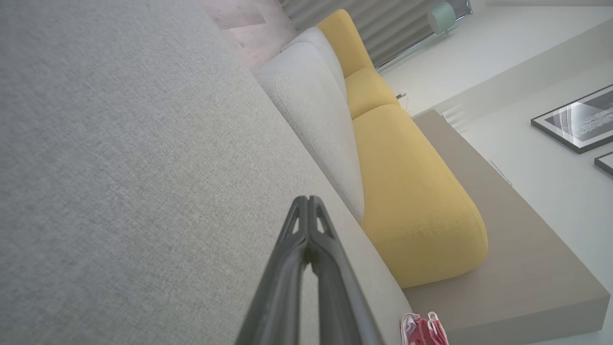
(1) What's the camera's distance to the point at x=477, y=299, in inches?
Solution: 30.2
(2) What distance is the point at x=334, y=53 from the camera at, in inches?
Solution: 92.6
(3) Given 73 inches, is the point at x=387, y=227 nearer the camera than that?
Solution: yep
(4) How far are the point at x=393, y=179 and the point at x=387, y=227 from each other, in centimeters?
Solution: 24.0
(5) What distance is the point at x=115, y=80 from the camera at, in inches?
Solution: 6.5
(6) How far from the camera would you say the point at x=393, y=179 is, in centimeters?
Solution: 95.0
